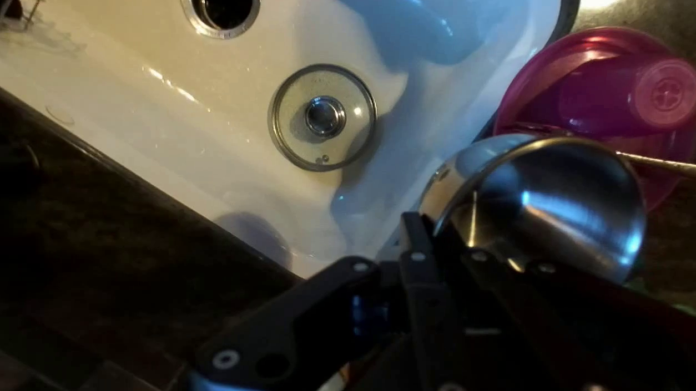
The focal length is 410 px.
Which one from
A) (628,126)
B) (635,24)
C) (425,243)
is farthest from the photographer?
(635,24)

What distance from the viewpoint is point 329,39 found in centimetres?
58.9

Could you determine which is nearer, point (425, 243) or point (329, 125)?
point (425, 243)

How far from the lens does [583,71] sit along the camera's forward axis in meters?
0.369

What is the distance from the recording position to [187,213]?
1.376 ft

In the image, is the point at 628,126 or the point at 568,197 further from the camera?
the point at 628,126

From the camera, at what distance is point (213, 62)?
600 mm

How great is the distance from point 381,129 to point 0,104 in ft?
1.442

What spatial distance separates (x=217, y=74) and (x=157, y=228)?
281 mm

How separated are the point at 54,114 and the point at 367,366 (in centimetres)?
46.3

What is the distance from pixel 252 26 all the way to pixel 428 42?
0.253 metres

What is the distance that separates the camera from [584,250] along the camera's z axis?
0.185m

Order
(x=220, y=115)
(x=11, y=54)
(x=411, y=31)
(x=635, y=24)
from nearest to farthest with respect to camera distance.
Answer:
1. (x=635, y=24)
2. (x=11, y=54)
3. (x=411, y=31)
4. (x=220, y=115)

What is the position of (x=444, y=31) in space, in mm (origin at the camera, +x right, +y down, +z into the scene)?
(132, -225, 558)

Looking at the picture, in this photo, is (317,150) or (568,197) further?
(317,150)

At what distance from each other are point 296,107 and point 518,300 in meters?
0.545

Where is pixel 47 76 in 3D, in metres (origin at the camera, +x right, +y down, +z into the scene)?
(-0.338, -0.134, 0.461)

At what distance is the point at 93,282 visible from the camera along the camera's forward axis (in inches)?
17.08

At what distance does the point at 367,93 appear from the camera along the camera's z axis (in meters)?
0.599

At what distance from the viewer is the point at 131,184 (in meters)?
0.412

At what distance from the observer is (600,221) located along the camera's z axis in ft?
0.593

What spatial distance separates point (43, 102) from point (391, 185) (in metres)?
0.401

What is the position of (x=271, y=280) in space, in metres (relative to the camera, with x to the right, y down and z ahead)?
(-0.082, 0.092, 0.435)
